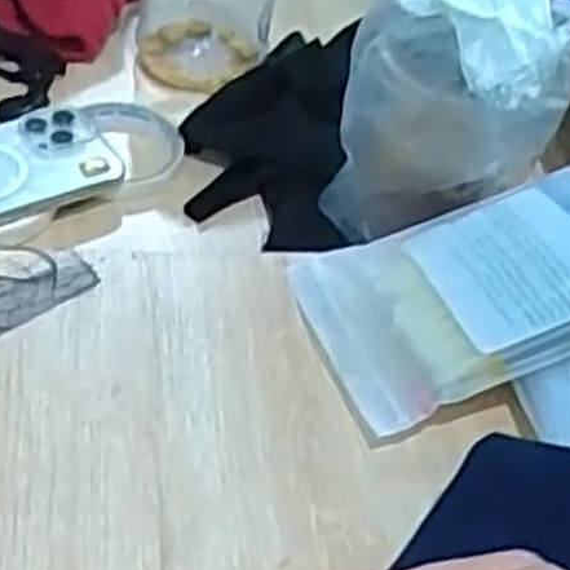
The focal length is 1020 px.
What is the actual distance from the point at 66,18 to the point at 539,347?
0.419m

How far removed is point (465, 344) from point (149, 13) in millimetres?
418

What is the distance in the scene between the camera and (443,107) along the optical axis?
20.04 inches

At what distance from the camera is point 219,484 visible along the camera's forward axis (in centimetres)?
45.2

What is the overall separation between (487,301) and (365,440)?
0.090 meters

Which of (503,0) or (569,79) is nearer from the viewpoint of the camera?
(503,0)

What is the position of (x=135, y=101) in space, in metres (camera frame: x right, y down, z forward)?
(-0.103, -0.127, 0.696)

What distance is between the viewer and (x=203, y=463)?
457 millimetres

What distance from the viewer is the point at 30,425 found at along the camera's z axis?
0.451m

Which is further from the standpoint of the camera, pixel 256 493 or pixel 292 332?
pixel 292 332

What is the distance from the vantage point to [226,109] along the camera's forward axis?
2.251 feet

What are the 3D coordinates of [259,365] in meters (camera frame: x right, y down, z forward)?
(-0.013, 0.039, 0.503)

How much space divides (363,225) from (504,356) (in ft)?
0.431

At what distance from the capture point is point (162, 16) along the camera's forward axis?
2.585 feet

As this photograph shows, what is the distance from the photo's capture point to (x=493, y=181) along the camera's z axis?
1.875 feet

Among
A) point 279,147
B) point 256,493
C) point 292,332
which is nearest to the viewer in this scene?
point 256,493

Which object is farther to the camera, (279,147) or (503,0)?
(279,147)

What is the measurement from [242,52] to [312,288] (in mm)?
273

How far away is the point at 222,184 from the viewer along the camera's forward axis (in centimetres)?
64.7

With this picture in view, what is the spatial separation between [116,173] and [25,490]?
0.241m

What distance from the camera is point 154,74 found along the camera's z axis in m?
0.723

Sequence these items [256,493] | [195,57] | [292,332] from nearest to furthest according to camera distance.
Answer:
[256,493]
[292,332]
[195,57]

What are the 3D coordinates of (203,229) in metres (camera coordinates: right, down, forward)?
(-0.050, -0.034, 0.630)
